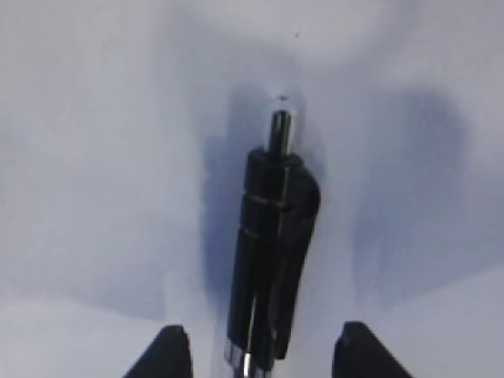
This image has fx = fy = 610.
From the fingertips, the distance to the pen at (259, 351) comes to 13 millimeters.
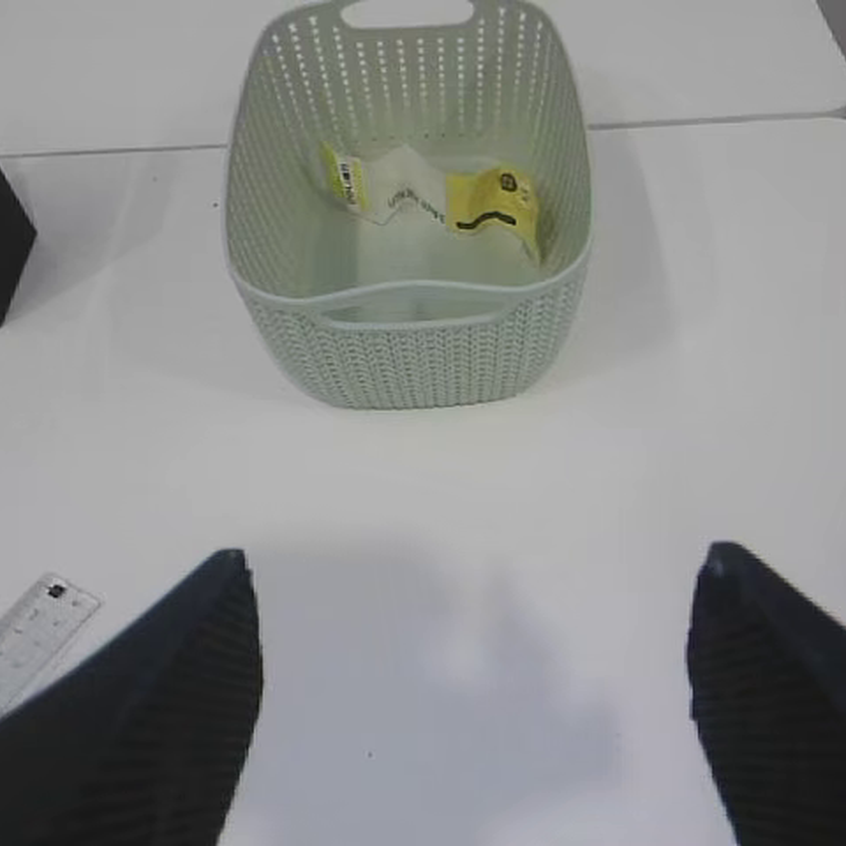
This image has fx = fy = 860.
From the fingertips, the distance to the woven-look basket at (422, 353) comes to 240 millimeters.
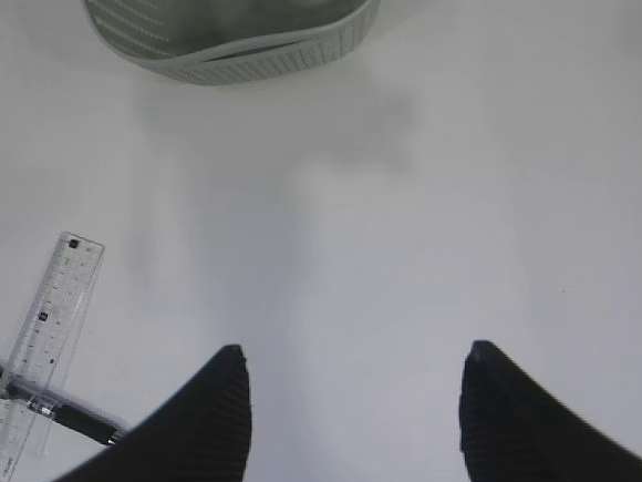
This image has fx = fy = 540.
From the fingertips, the distance to the basket at (245, 45) comes to 176 millimeters.
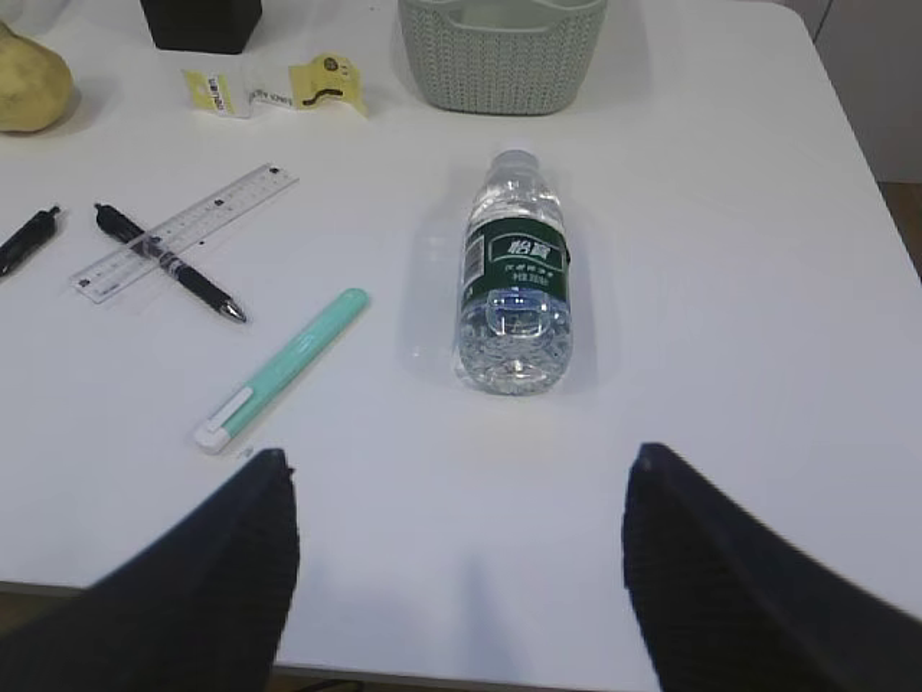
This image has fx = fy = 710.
From the fingertips, the distance to the bottle at (517, 276) comes to 252 millimeters.
